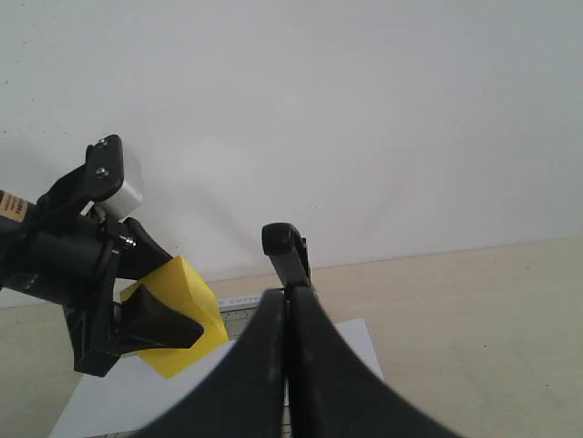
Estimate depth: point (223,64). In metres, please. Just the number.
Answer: 0.594
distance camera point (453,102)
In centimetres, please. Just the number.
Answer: 59.5
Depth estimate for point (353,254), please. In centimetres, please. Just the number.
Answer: 68.0
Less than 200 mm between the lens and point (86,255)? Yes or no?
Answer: no
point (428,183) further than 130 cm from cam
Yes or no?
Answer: no
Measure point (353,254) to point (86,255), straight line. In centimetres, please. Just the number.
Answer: 45.3
